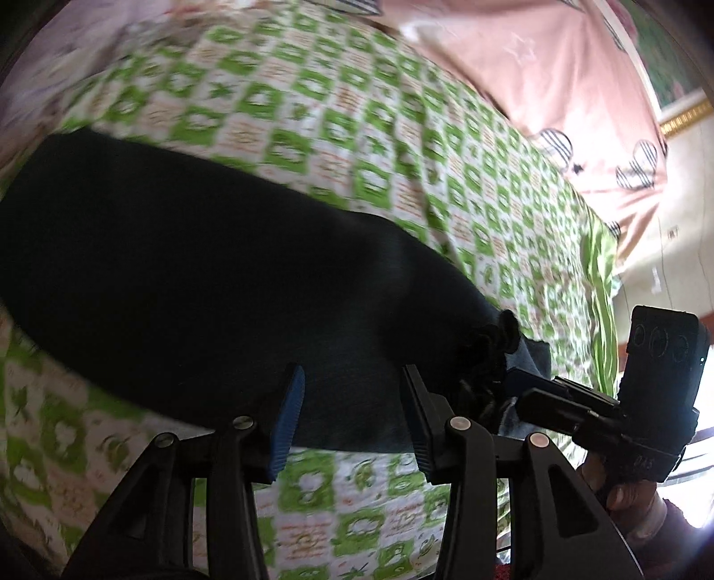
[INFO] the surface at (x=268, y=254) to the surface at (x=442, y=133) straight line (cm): 29.0
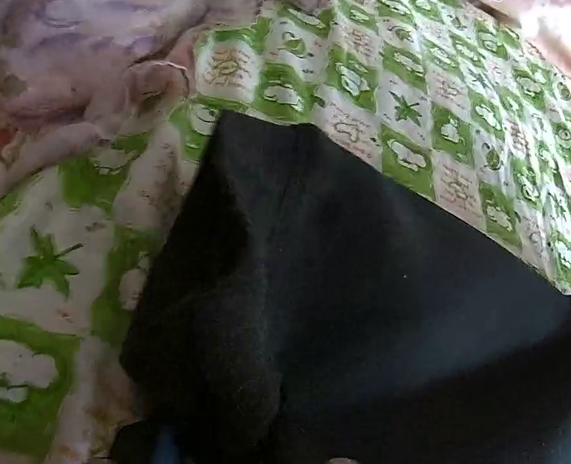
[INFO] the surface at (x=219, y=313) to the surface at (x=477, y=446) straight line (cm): 11.9
